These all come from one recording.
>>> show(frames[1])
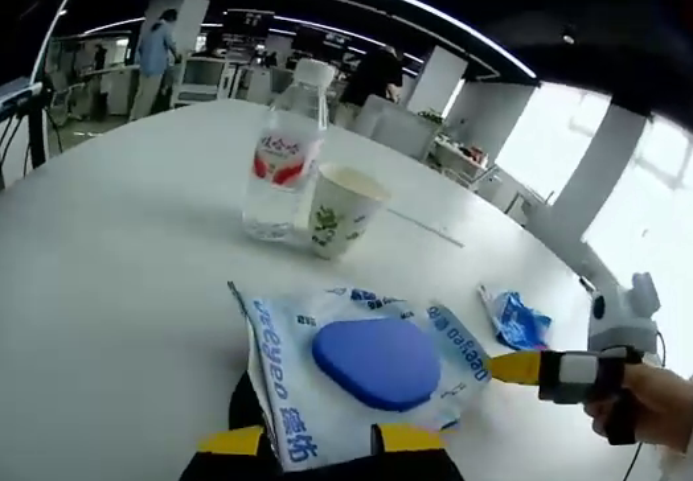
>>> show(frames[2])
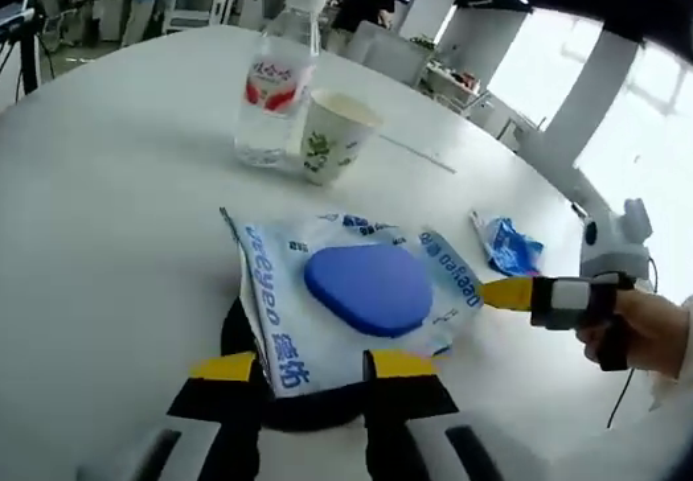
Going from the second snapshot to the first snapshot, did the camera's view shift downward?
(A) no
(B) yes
(A) no
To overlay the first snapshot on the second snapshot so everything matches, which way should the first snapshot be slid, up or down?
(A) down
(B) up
(B) up
